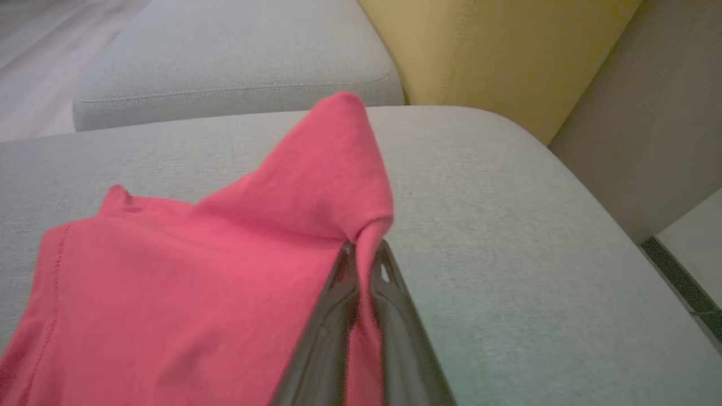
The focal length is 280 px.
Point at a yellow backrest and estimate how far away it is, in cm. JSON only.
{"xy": [502, 57], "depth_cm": 41.0}
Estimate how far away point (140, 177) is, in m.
0.23
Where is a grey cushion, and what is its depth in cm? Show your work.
Position in the image: (209, 58)
Endpoints: (91, 67), (382, 43)
Apparent size = sqrt((382 - 91)^2 + (67 - 43)^2) = 292 px
Actual size ≈ 49.8 cm
Distance = focal length * actual size / apparent size = 280 * 49.8 / 292 = 47.8 cm
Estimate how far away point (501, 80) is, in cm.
44.0
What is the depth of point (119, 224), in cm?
16.7
